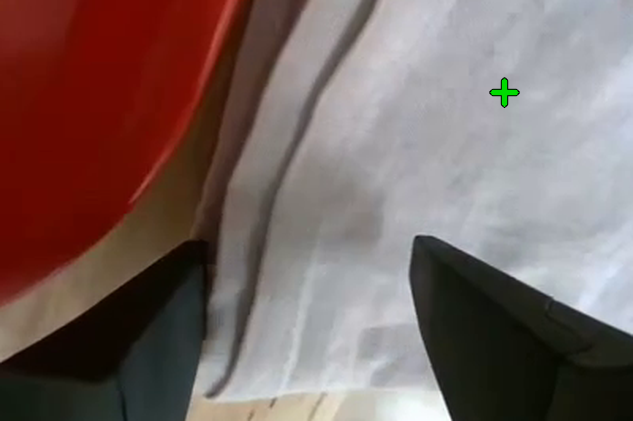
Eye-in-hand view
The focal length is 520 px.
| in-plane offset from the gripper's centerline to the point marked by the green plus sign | 4.3 cm to the right and 3.2 cm up |
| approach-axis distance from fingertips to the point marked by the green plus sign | 1.6 cm |
